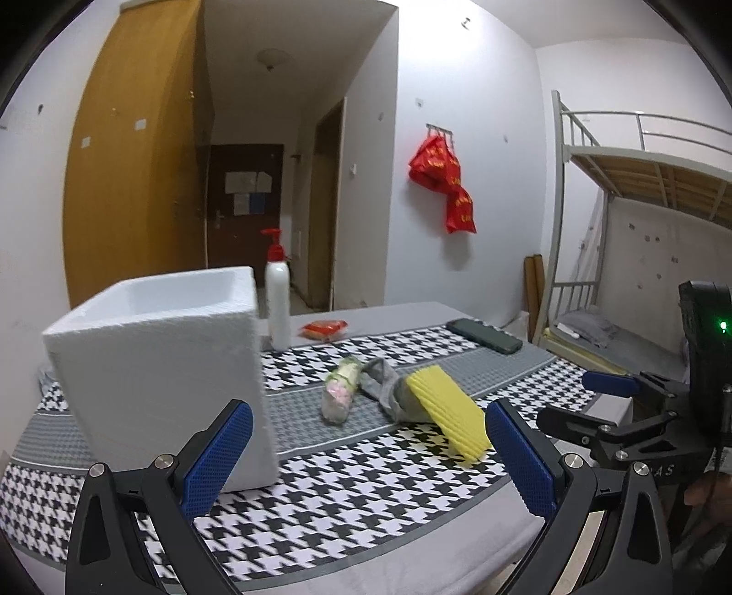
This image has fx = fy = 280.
Query: Looking at this photo, what's the depth of the foam box at [155, 366] (centimeters)? Just the number.
Result: 13.7
Query: Which of the grey sock at [382, 382] and point [350, 248] is the camera farther from?
Result: point [350, 248]
Query: Measure the grey sock at [382, 382] to point [284, 246], straight line. (Unit: centimeters) Just the number.
Result: 380.9
